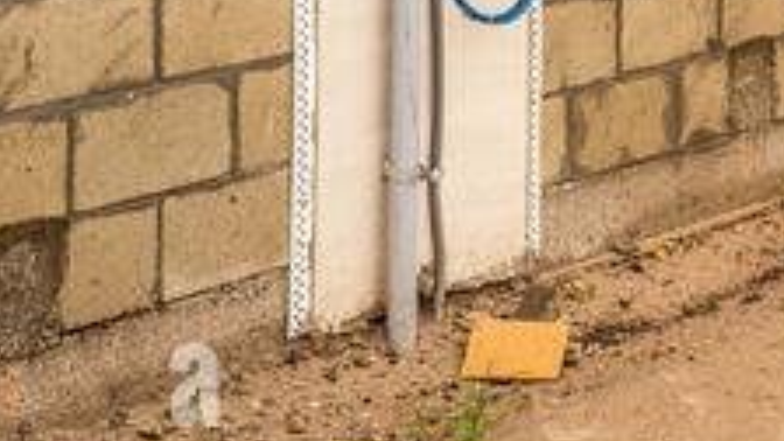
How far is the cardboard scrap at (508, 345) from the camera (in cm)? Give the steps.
Opposite edges: (464, 347), (566, 354)
True span ≈ 22.6 cm
Span in pixels = √((566 - 464)² + (354 - 347)²) = 102 px
Focal length ≈ 2470 px
Depth = focal length × true span / span in pixels = 2470 × 22.6 / 102 = 547.3 cm
